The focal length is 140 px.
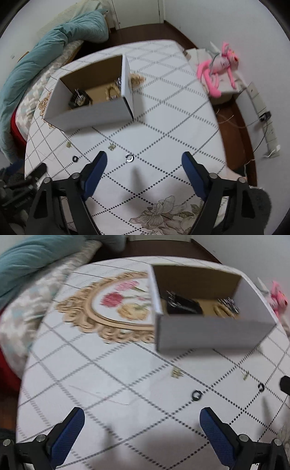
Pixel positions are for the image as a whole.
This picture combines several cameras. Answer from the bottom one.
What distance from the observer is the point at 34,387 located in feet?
0.559

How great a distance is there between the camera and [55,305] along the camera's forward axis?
0.264 meters

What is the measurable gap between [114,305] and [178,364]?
0.156 meters

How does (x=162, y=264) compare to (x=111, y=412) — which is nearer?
(x=111, y=412)

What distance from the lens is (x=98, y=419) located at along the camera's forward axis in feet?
0.494

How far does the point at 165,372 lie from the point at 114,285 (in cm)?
22.0

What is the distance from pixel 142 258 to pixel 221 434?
0.437 metres

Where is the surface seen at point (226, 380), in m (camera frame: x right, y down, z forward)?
(0.114, 0.037, 0.169)

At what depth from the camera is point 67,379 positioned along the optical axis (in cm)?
17.7

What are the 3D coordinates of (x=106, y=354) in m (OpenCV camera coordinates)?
(-0.054, 0.003, 0.194)

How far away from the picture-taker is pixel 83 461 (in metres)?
0.122

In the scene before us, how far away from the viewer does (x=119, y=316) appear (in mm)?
229

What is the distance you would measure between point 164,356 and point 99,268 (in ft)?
1.060

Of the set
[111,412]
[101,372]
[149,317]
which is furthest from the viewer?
[149,317]

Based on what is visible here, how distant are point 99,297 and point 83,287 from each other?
74mm

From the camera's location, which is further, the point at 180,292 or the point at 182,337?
the point at 180,292

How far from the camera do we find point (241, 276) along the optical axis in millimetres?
189

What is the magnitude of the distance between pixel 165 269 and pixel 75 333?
181 millimetres

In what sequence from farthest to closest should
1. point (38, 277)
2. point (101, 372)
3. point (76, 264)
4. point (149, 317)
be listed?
point (76, 264)
point (38, 277)
point (149, 317)
point (101, 372)

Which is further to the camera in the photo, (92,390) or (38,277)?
(38,277)

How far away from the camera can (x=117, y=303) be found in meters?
0.247

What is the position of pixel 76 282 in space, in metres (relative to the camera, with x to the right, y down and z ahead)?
(-0.173, -0.184, 0.302)

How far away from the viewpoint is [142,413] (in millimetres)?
154
